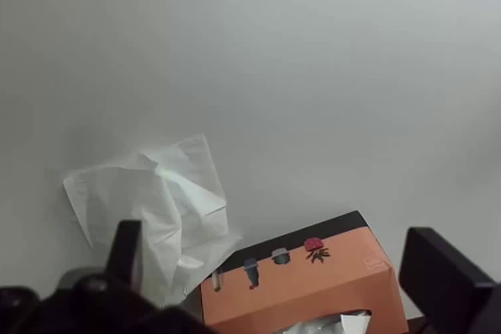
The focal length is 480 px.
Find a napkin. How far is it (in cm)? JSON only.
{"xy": [175, 211], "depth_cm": 60.4}
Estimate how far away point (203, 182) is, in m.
0.632
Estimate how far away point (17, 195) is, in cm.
63.0
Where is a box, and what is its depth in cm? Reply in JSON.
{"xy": [293, 271], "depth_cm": 61.3}
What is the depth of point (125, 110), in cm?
57.8
